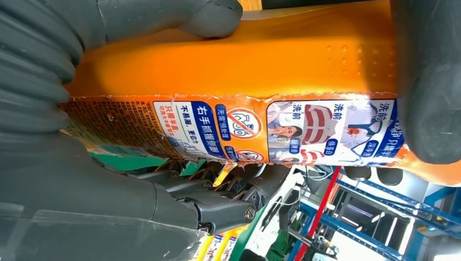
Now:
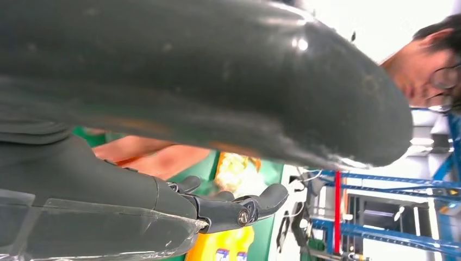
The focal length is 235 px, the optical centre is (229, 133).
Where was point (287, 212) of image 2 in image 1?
[280, 198]
